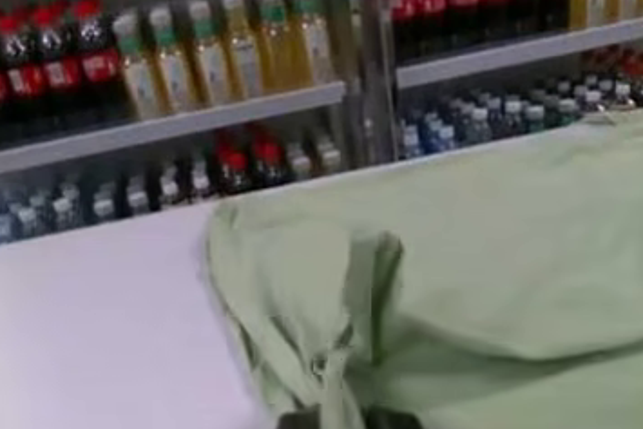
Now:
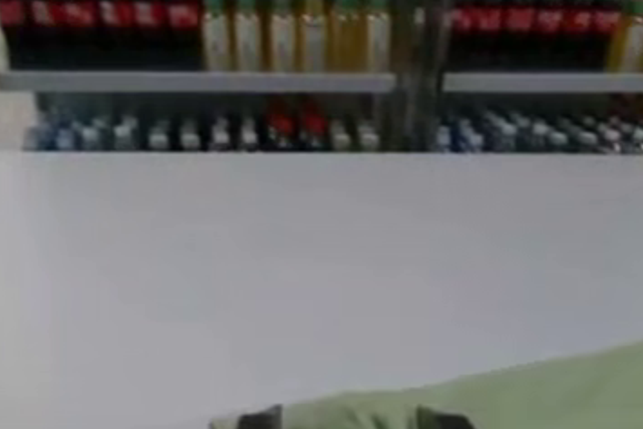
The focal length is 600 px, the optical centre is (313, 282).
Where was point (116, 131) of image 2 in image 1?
[56, 206]
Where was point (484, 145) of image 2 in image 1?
[456, 136]
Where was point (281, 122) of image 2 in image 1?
[233, 158]
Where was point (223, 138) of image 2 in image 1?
[173, 189]
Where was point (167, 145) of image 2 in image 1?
[113, 211]
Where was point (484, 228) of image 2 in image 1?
[470, 267]
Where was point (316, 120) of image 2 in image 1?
[270, 148]
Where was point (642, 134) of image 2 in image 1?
[624, 89]
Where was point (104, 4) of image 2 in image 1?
[11, 73]
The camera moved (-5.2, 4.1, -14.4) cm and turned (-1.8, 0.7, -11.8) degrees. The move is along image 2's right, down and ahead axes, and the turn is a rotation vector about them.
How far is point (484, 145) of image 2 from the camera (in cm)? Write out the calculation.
Match in image 1: (456, 136)
Lens distortion: small
Without the rotation = (456, 136) rotated by (1.8, -0.7, 11.8) degrees = (478, 148)
Shift in x = 478 - 484 = -6 px, too small to triangulate
Depth by eye ≈ 153.0 cm
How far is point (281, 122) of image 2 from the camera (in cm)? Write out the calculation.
Match in image 1: (233, 158)
Lens distortion: small
Without the rotation = (233, 158) rotated by (1.8, -0.7, 11.8) degrees = (254, 123)
Shift in x = 254 - 281 = -27 px
Pixels from centre = 254 - 313 = -59 px
Depth = (focal length · move right - pixels from centre · move ahead) / shift = (600 · (-5.2) - (-59) · (-14.4)) / (-27) = (-3120 - 849.6) / (-27) = -3969.6 / (-27) = 147.0 cm
